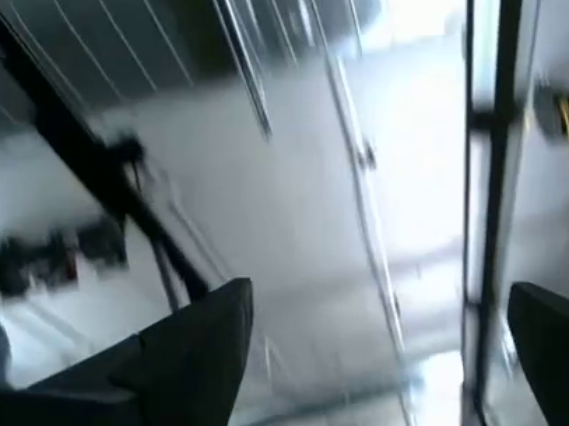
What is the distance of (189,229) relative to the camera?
2925mm

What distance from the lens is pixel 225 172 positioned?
2.640 m

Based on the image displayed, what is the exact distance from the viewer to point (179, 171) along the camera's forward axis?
2.609 metres

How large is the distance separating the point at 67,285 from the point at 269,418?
2971 mm

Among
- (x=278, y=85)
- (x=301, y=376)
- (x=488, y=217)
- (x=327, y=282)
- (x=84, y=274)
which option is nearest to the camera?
(x=488, y=217)

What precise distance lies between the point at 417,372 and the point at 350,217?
242.2cm

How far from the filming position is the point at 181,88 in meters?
1.660

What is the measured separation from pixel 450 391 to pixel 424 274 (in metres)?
2.253

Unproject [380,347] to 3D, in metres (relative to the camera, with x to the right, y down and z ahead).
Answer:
(0.903, 1.251, 4.132)

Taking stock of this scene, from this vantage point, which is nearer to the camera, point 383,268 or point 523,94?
point 523,94

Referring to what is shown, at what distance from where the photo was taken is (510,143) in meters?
1.536

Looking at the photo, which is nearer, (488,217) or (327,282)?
(488,217)

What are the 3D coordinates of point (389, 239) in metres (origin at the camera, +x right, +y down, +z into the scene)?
(0.742, 0.187, 3.133)

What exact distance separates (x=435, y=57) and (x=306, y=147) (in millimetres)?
825

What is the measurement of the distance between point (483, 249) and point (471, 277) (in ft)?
0.844

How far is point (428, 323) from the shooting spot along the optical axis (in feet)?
12.891

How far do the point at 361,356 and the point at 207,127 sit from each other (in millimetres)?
2778

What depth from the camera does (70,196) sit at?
250.6cm

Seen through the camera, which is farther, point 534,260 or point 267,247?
point 534,260

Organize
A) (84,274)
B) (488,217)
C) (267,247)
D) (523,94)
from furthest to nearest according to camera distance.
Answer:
(267,247) > (84,274) > (488,217) > (523,94)

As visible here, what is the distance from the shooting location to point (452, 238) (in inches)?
125.60

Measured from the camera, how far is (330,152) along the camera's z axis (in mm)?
2591

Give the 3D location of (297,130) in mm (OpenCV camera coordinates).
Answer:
(75, -444, 2471)
